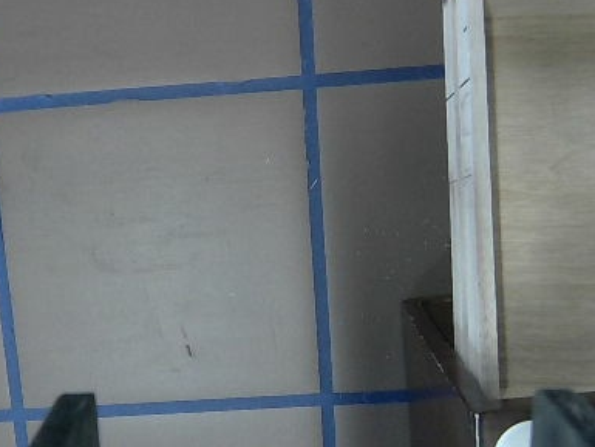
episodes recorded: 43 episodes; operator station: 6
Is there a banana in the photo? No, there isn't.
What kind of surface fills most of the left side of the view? A flat, scuffed grey surface
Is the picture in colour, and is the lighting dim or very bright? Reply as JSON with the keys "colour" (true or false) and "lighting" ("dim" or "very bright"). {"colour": true, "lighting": "dim"}
Report the depth value at the point at (467, 164). Use centimeters. Roughly is fine. The depth is 37 cm.
Between the spot at (91, 48) and the point at (467, 164), how far is it in centimeters? Roughly is fine. I get 29 cm.
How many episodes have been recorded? So far, 43 episodes have been recorded.
